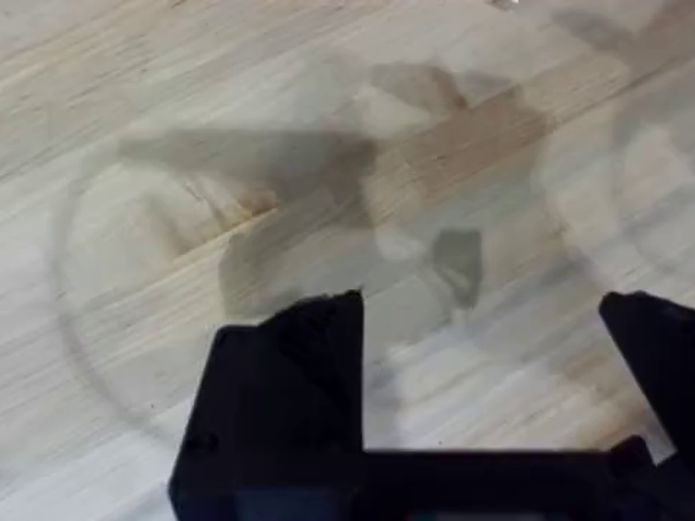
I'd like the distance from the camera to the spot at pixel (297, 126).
14.7 in.

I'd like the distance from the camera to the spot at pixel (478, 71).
15.6 in.

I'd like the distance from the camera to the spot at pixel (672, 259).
17.6 in.

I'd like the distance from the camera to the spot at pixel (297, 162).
14.8 in.

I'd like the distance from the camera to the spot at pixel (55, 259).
13.9 in.

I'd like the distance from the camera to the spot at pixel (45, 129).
13.6 in.

